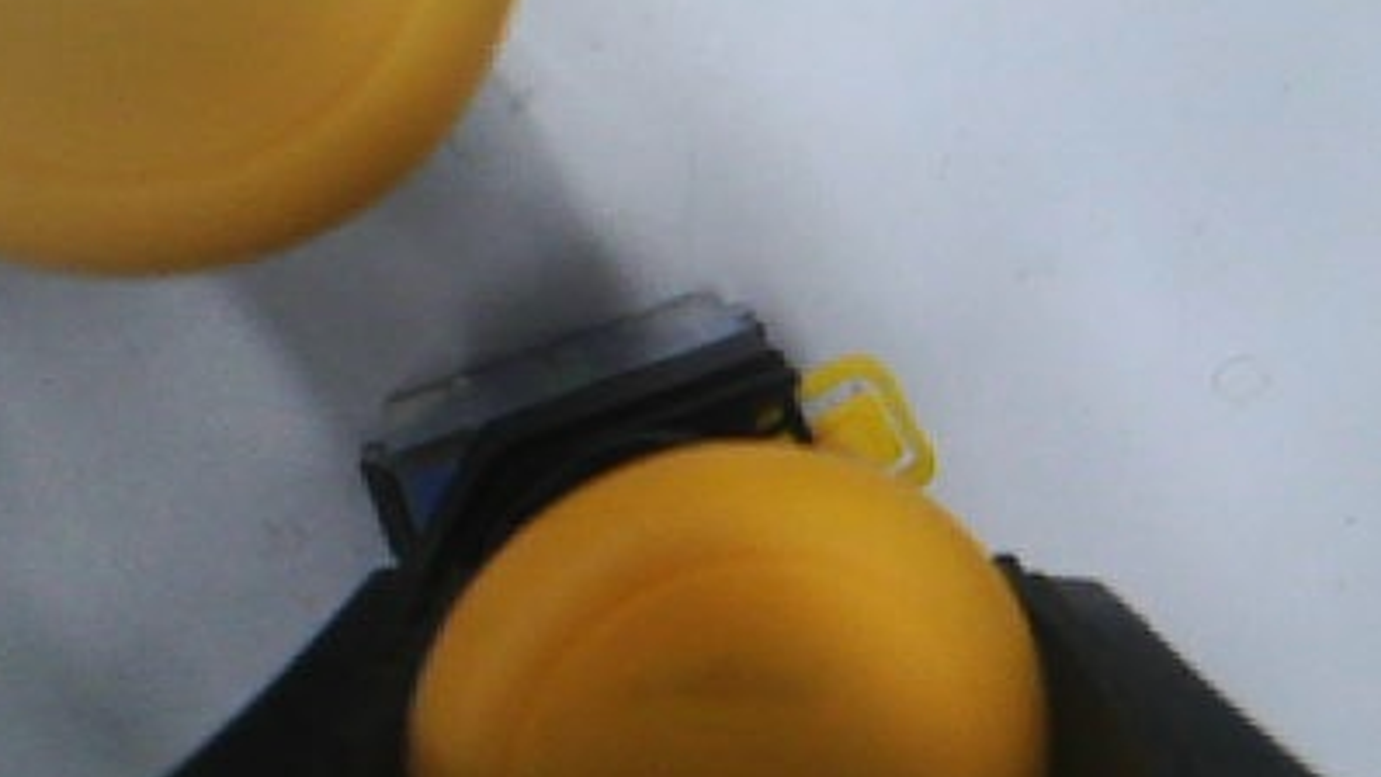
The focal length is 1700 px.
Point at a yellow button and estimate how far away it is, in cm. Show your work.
Location: (730, 757)
Edges: (411, 764), (1046, 764)
Size in the image = 1046 - 411 = 635 px
True size ≈ 3.8 cm
Distance = focal length · true size / size in the image = 1700 · 3.8 / 635 = 10.2 cm
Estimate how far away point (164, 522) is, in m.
0.158
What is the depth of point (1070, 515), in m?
0.184
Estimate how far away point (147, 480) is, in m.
0.157
